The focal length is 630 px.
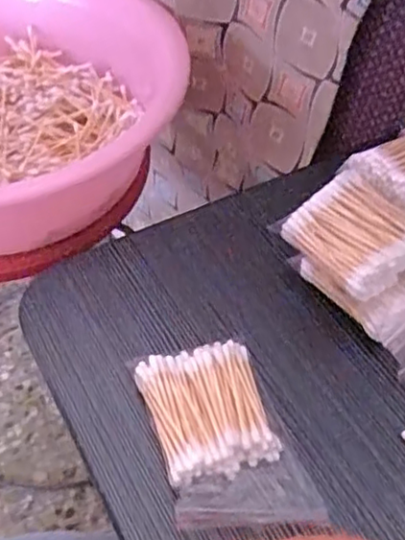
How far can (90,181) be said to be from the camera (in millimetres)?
462

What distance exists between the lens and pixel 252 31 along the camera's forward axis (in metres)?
0.56

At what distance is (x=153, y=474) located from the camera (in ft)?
1.16

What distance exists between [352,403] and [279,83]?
1.038ft

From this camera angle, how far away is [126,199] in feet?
1.89

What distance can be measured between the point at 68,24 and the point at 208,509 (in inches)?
20.19

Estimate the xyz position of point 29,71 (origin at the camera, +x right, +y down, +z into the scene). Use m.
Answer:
(-0.173, -0.198, 0.626)

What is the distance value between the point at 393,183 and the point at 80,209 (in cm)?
23.1

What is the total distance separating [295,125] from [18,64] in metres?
0.28

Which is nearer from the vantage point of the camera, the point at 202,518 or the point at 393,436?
the point at 202,518

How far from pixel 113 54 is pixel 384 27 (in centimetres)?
28.3

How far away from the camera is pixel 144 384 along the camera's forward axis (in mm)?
365

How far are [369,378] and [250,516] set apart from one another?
11.9 cm

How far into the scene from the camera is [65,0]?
24.59 inches

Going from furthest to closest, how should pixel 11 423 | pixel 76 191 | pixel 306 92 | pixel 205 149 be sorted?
pixel 11 423 → pixel 205 149 → pixel 306 92 → pixel 76 191

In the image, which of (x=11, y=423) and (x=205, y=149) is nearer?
(x=205, y=149)

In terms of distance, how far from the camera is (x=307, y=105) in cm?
56.9

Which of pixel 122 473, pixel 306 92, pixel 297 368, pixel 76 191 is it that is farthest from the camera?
pixel 306 92

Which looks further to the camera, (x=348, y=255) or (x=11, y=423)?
(x=11, y=423)

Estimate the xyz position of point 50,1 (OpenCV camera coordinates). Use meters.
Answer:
(-0.152, -0.266, 0.627)

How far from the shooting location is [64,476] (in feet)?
2.79

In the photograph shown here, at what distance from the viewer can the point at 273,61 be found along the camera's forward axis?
1.869ft

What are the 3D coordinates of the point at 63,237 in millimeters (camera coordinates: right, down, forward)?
(-117, -27, 528)
